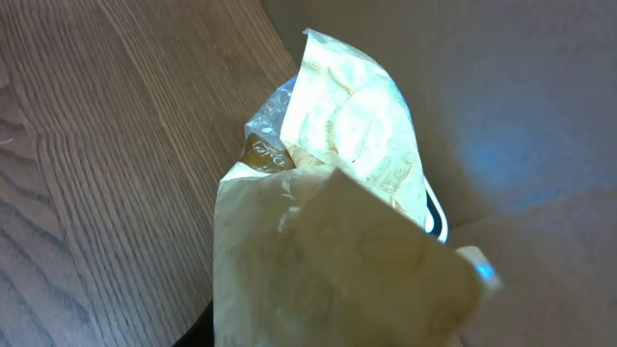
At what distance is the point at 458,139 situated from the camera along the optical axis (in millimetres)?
241

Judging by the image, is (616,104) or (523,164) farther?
(523,164)

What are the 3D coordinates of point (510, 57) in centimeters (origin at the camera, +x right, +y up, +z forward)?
(13.1, 7.3, 19.7)

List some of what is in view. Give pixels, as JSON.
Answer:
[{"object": "bag", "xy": [328, 222]}]

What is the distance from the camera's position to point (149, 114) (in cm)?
26.4

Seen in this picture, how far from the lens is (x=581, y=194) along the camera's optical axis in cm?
18.4

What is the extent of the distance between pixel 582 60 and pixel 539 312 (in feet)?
0.56

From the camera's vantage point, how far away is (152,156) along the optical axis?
0.25 m

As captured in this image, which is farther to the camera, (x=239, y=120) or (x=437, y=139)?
(x=239, y=120)

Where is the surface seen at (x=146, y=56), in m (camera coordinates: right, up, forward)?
(-0.147, 0.107, 0.286)

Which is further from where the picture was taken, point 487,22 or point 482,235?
point 482,235

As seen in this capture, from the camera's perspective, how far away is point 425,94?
10.07 inches

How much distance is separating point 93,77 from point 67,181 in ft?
0.31

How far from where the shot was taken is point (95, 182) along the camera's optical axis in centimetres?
22.6

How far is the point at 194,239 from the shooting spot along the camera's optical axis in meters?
0.23

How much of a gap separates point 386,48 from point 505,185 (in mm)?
150

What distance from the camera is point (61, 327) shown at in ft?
0.61

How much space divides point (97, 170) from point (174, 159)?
54 mm
